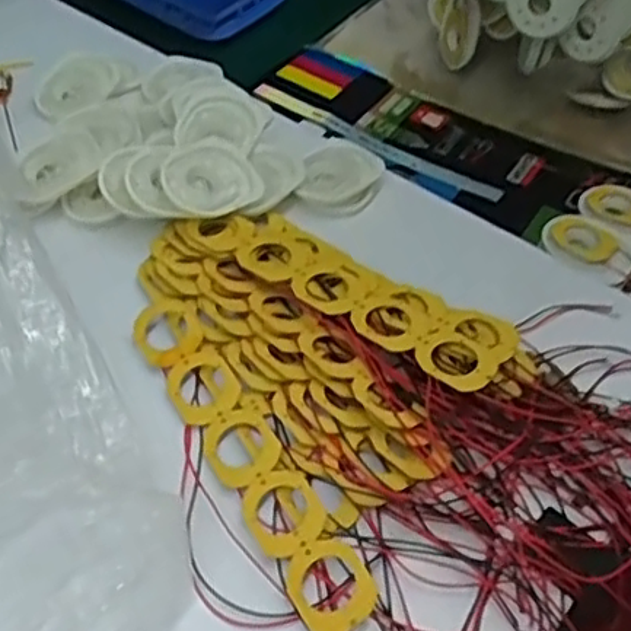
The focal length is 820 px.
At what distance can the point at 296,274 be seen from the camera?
0.433 metres

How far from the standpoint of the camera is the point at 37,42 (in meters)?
0.583

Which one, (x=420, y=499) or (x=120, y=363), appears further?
(x=120, y=363)

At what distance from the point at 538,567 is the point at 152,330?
218 mm

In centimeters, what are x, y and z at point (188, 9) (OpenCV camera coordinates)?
(-10.4, -25.0, 67.4)

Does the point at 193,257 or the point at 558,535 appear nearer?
the point at 558,535

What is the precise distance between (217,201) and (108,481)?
7.11 inches

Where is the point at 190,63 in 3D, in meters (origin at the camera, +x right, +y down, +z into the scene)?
(-0.088, -0.177, 0.581)

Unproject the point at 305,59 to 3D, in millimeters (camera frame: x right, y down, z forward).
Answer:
(-8, -201, 648)

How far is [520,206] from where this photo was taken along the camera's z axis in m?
0.561

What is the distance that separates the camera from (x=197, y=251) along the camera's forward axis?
450 mm

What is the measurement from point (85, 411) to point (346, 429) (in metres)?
0.119

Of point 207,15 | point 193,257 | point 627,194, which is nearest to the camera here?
point 193,257

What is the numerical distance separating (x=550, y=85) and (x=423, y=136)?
0.405ft

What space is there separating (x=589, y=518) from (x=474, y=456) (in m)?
0.057

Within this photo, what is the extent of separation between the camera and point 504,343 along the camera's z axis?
0.405 m

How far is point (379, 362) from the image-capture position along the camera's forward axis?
1.305ft

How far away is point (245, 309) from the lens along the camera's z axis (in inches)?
16.75

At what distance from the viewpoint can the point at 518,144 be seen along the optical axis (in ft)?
1.983

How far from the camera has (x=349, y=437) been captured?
0.379m

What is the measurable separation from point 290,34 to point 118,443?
522 millimetres

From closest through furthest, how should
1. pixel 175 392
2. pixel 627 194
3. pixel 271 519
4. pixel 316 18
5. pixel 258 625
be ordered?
1. pixel 258 625
2. pixel 271 519
3. pixel 175 392
4. pixel 627 194
5. pixel 316 18

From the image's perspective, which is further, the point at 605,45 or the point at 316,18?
the point at 316,18
